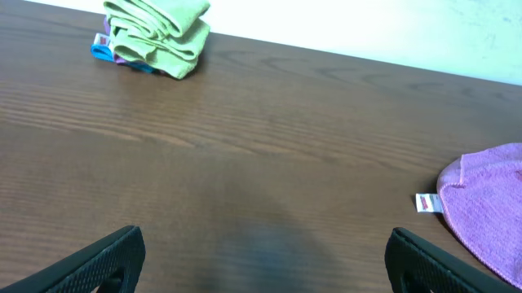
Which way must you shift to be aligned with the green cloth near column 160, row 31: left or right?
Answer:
left
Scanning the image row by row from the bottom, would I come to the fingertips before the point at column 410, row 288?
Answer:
no
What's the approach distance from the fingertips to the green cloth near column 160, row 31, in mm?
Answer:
325 millimeters
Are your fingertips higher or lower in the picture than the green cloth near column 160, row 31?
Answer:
lower
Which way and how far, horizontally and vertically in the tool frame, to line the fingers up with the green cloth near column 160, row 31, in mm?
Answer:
142 millimeters to the left / 56 millimeters up
